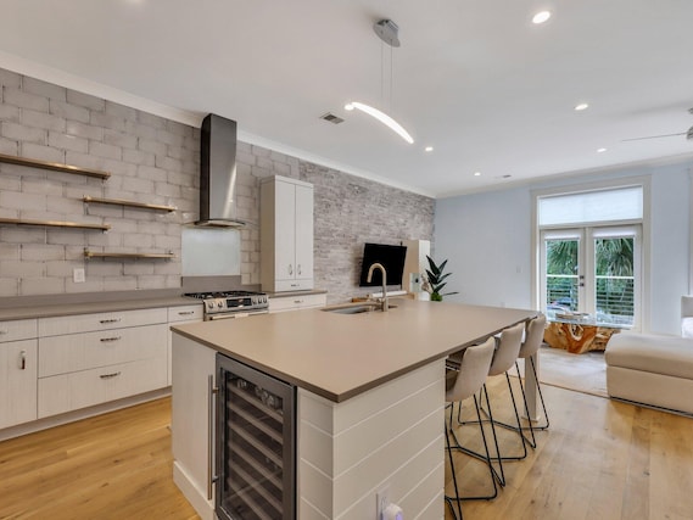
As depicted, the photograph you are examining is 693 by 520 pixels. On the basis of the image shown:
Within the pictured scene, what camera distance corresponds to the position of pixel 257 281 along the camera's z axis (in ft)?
13.5

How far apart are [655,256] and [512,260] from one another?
1.97 m

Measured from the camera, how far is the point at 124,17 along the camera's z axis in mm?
2036

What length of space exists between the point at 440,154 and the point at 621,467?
151 inches

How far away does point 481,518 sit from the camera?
5.48 feet

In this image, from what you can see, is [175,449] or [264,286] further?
[264,286]

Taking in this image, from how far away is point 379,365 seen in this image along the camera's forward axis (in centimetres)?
117

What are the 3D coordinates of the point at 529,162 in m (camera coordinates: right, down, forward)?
(2.78, -1.49, 5.22)

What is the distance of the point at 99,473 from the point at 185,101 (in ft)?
10.0

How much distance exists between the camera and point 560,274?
6.09m

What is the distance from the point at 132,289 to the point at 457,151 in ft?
14.1

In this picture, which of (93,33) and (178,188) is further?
(178,188)

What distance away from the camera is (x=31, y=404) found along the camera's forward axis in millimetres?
2185

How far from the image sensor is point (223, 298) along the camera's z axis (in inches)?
124

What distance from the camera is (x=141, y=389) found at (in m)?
2.71

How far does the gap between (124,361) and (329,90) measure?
289 cm

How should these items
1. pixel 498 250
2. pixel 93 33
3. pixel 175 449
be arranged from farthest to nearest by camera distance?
1. pixel 498 250
2. pixel 93 33
3. pixel 175 449

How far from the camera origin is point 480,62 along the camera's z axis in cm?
259

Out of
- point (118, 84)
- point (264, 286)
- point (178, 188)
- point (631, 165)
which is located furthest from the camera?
point (631, 165)

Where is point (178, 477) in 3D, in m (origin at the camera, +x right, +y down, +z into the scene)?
(-0.93, 1.20, 1.77)

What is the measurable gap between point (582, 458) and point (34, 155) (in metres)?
4.55

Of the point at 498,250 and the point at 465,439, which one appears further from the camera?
the point at 498,250

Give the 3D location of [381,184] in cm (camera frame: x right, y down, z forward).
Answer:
(62, -137, 604)
